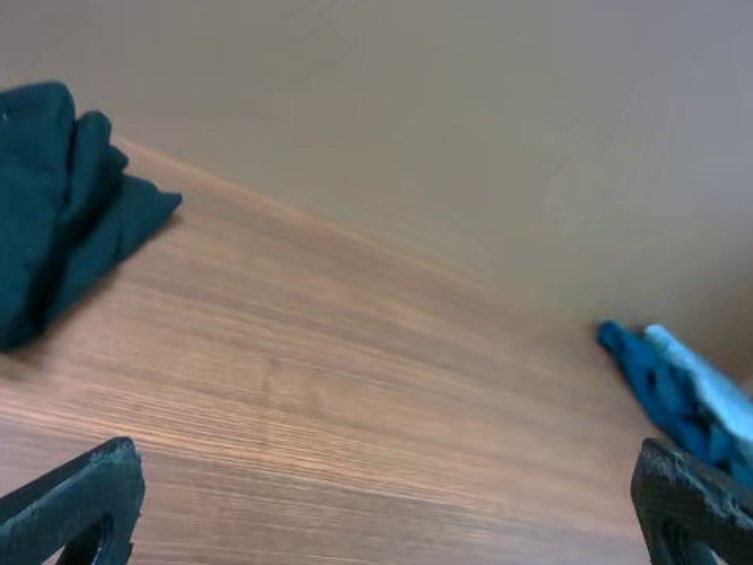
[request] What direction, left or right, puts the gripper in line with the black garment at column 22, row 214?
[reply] Left
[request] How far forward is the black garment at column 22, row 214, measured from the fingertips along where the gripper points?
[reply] ~220 mm
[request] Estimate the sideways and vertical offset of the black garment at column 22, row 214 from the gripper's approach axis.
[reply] Left 222 mm, then down 24 mm
